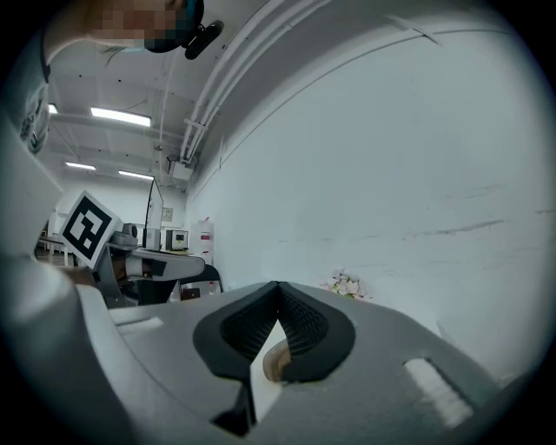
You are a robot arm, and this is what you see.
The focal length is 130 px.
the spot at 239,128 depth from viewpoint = 143 centimeters
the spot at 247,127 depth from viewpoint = 128 centimeters
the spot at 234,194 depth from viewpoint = 124 centimeters
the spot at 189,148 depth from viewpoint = 199 centimeters
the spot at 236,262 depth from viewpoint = 110 centimeters
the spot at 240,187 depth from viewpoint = 117 centimeters
